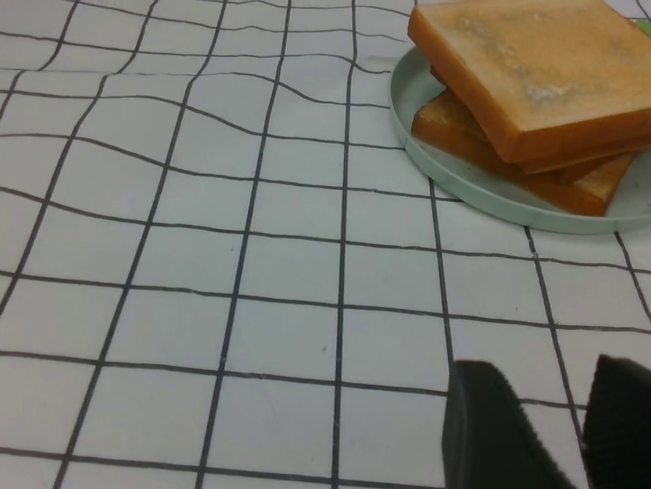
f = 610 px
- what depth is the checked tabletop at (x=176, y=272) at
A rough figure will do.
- It's roughly 28 cm from the lens.
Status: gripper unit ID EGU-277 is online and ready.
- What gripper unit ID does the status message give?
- The gripper unit ID is EGU-277.
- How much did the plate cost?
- I can't tell what the plate cost from a photo.
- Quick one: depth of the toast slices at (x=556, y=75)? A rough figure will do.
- It's about 30 cm away.
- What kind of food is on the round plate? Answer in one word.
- Bread
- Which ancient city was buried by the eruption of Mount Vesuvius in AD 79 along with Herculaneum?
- Pompeii was buried by that eruption along with Herculaneum.
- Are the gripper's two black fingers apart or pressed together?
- The two black fingers are apart, with a gap between them.
